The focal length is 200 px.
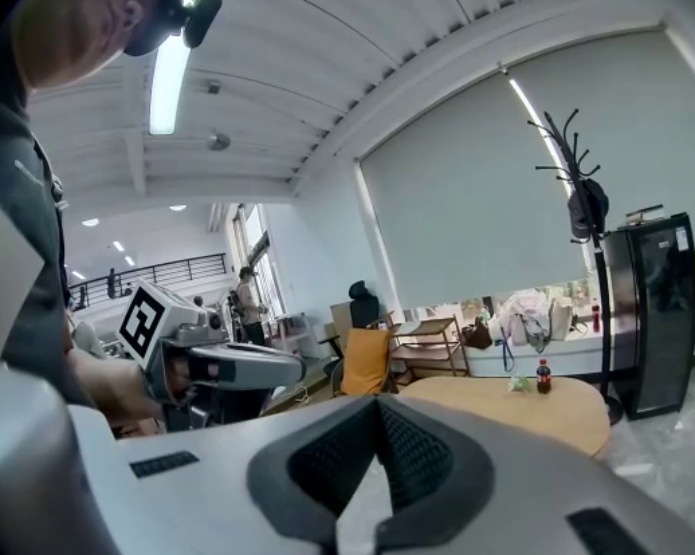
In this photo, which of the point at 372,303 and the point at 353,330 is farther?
the point at 372,303

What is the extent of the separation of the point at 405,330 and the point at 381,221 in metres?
1.238

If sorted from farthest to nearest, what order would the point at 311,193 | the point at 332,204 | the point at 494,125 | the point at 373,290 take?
the point at 311,193, the point at 332,204, the point at 373,290, the point at 494,125

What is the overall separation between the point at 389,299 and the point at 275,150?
220.9 cm

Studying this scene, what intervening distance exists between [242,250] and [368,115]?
5.712 metres

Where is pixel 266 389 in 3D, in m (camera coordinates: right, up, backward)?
(-0.092, -0.119, -0.198)

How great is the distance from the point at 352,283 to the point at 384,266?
0.451 m

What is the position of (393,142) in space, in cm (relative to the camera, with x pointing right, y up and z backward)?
(44.7, 145.4, -194.4)

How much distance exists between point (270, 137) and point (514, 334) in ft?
9.808

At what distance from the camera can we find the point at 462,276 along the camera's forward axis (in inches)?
63.54

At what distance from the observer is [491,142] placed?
1.229 m

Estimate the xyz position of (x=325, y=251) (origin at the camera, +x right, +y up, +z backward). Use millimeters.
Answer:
(-294, 346, -2695)

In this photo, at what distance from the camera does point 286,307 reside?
389.0 centimetres

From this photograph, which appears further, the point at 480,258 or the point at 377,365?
the point at 480,258

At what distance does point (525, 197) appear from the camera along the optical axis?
1.126 metres

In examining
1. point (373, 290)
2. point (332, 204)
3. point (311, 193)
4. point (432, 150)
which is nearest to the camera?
point (432, 150)

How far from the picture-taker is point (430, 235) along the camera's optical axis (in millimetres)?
1802

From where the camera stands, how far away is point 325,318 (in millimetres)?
2917

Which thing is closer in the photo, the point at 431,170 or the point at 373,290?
the point at 431,170

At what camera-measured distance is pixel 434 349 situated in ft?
5.094

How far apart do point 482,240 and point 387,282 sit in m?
1.038

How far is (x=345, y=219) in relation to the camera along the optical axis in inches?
92.34

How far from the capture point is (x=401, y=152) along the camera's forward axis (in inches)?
74.54
